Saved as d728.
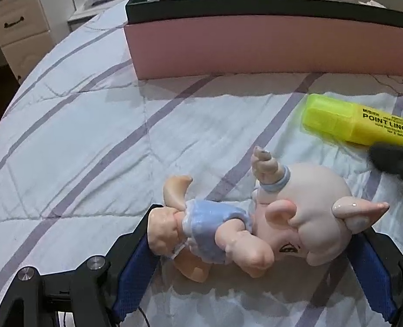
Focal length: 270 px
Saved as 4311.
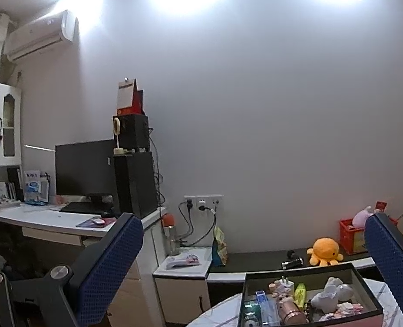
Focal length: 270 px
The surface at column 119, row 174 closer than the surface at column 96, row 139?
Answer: yes
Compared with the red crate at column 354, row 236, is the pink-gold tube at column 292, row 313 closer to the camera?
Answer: yes
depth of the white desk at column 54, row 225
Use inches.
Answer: around 52 inches
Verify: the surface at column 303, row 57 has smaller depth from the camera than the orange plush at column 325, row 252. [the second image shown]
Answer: no
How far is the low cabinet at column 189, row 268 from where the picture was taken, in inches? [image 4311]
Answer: around 54 inches
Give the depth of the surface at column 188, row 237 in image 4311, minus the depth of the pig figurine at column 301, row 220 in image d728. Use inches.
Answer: 63 inches
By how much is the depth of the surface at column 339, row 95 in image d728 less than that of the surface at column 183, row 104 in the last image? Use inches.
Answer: 59 inches
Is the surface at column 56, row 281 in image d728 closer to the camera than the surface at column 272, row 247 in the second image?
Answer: yes
